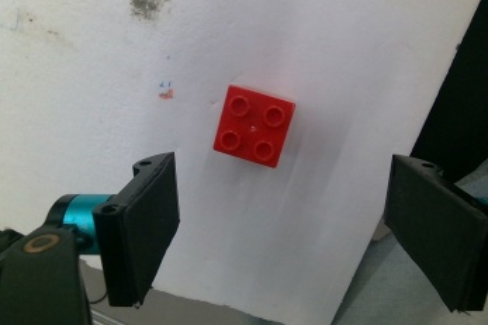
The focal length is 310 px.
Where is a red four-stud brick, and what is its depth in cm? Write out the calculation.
Position in the image: (256, 125)
Edges: (243, 159), (263, 93)
Apparent size = sqrt((263 - 243)^2 + (159 - 93)^2) = 69 px
True size: about 3.1 cm
Depth = focal length * true size / apparent size = 310 * 3.1 / 69 = 13.9 cm
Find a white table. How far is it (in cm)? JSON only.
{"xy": [59, 94], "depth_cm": 19.0}
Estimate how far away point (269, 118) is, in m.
0.137
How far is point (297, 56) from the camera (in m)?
0.166
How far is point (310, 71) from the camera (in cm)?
16.6
